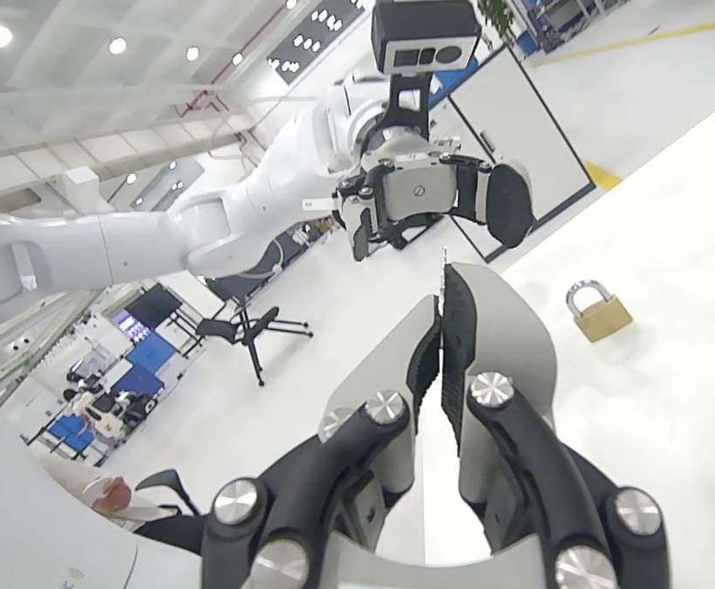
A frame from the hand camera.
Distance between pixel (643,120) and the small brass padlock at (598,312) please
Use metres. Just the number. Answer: 2.52
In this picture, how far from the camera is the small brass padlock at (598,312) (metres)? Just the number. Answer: 0.35
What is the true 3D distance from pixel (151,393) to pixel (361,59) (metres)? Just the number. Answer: 5.20
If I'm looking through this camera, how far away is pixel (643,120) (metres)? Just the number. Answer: 2.15
